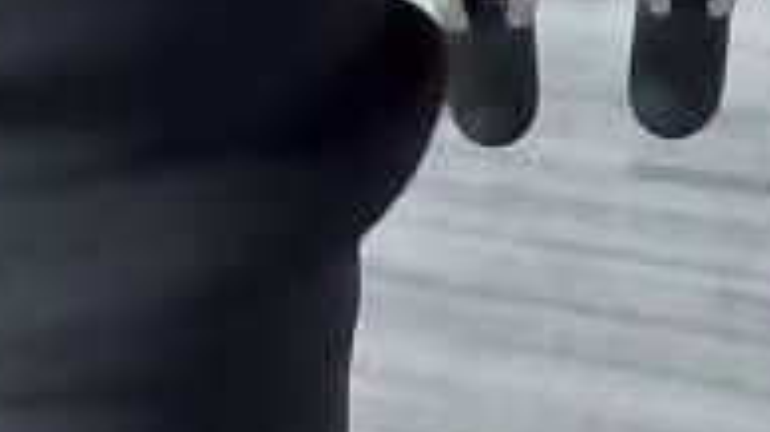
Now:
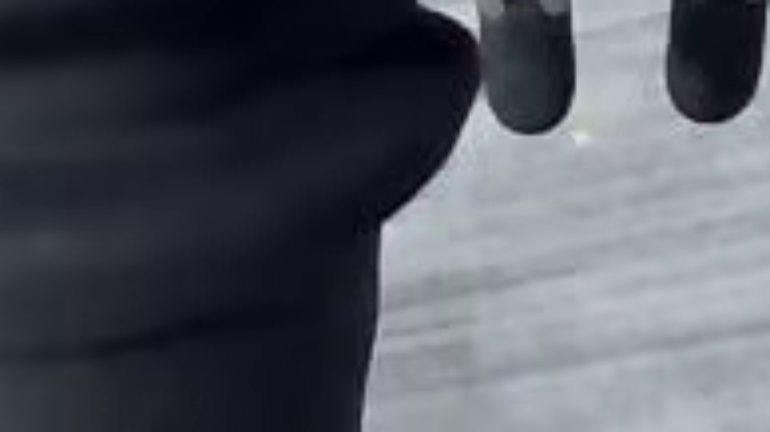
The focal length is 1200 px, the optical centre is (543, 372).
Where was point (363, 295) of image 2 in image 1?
on the gripper
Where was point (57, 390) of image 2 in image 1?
on the gripper
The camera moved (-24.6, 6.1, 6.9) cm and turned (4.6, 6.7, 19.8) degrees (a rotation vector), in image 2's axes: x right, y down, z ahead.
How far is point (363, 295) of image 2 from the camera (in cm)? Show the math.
In image 1: it moves with the camera, so can't triangulate
Depth by eye: about 7.0 cm
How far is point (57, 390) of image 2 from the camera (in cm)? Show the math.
In image 1: it moves with the camera, so can't triangulate
Depth by eye: about 6.1 cm
